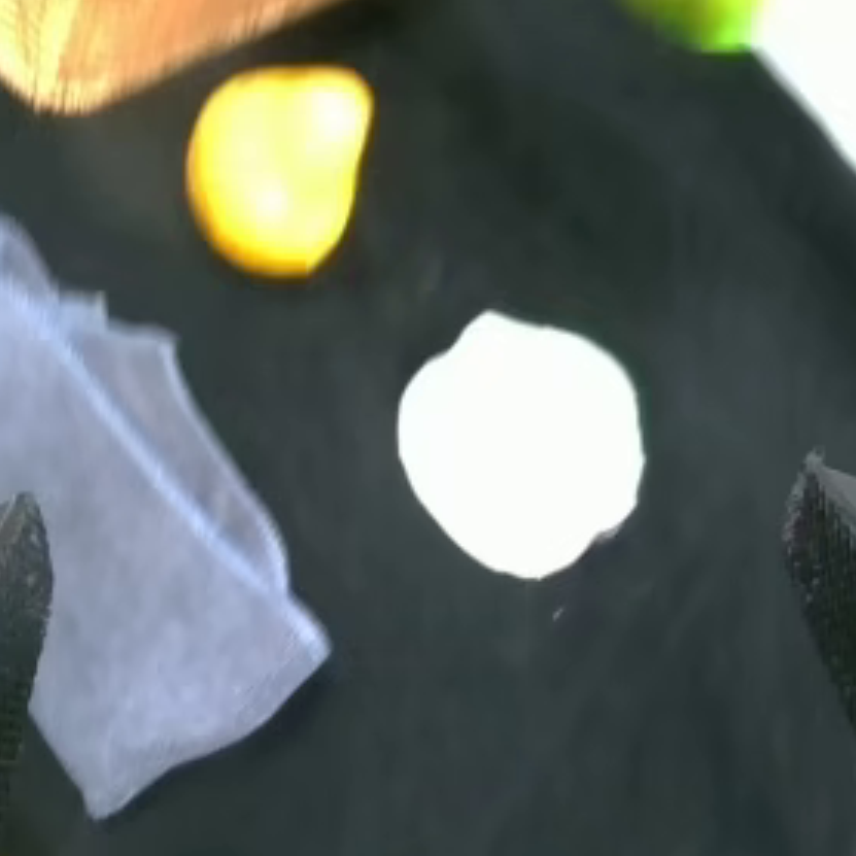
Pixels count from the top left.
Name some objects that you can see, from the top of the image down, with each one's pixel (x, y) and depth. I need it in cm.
1. yellow lemon: [273, 156], 37.6 cm
2. white round object: [523, 443], 42.7 cm

